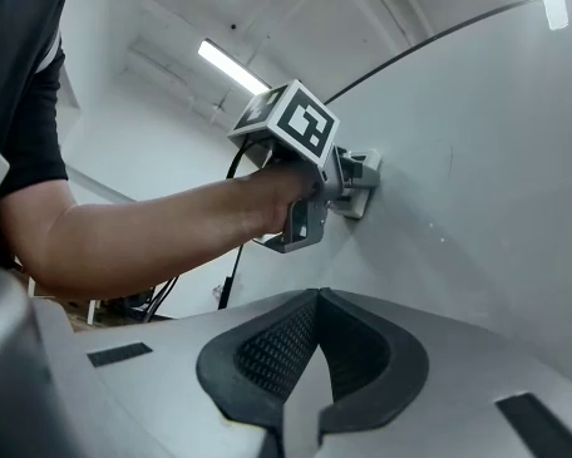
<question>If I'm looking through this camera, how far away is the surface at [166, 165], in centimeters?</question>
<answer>251.3</answer>
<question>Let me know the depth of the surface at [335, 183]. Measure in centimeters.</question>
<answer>19.7</answer>
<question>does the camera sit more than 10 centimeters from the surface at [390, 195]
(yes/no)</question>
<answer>Yes</answer>
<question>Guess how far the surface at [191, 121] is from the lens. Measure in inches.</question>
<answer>103.5</answer>
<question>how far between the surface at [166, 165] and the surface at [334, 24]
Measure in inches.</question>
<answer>111.2</answer>
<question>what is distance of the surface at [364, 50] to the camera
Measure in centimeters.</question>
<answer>144.9</answer>
